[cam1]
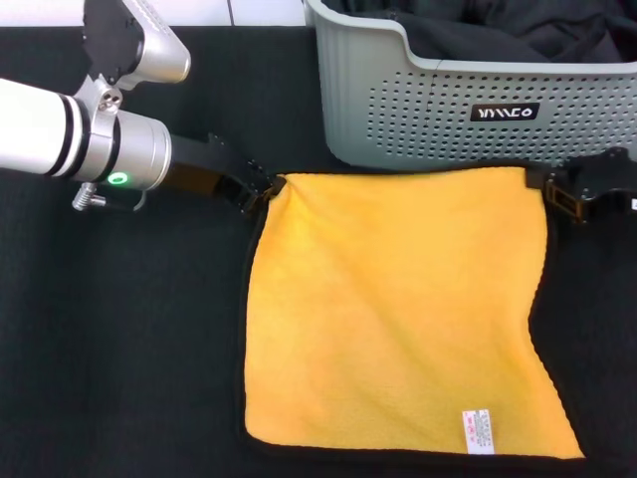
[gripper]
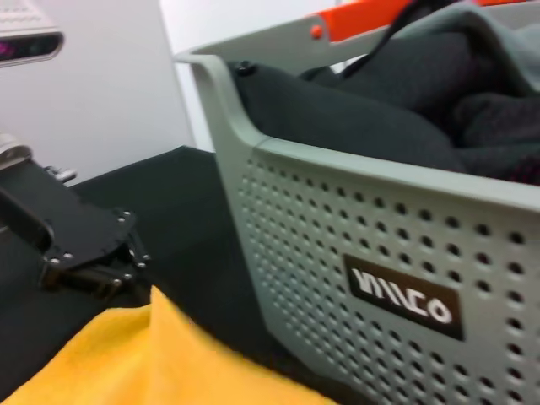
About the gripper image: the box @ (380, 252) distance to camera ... 201 millimetres
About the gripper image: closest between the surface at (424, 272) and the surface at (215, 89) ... the surface at (424, 272)
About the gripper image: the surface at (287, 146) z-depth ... 218 millimetres
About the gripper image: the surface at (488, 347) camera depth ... 176 millimetres
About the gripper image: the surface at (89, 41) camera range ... 757 millimetres
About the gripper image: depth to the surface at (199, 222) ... 597 millimetres
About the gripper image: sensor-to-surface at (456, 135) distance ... 237 millimetres
